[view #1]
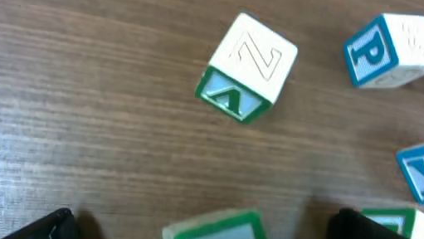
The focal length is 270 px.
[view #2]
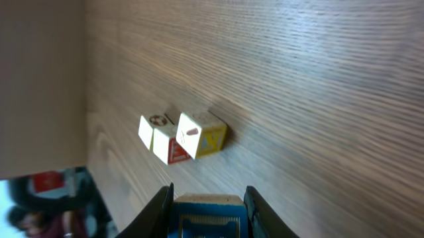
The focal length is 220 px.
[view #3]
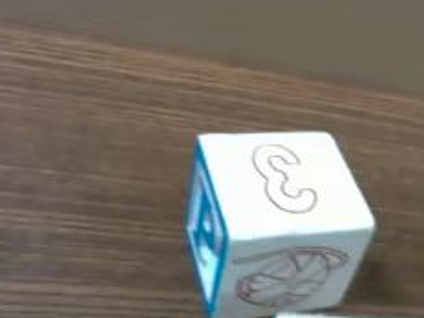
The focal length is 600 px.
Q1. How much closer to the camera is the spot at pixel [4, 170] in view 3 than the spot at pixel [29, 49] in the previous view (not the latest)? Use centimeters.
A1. 32.0 cm

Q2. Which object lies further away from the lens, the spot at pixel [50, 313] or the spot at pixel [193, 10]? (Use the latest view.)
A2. The spot at pixel [193, 10]

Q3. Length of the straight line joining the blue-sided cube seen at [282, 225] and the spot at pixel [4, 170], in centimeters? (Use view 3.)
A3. About 7.9 cm

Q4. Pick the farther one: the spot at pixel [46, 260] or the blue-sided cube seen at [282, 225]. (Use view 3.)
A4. The spot at pixel [46, 260]

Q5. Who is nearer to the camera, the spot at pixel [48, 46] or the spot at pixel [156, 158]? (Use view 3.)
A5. The spot at pixel [156, 158]

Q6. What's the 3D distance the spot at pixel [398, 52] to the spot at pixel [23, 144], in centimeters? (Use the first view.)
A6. About 17.7 cm

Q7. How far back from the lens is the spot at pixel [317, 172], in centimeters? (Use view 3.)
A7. About 12.3 cm

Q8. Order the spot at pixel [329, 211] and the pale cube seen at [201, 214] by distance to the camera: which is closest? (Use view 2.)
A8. The pale cube seen at [201, 214]

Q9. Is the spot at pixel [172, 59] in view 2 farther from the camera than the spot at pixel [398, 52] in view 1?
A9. Yes

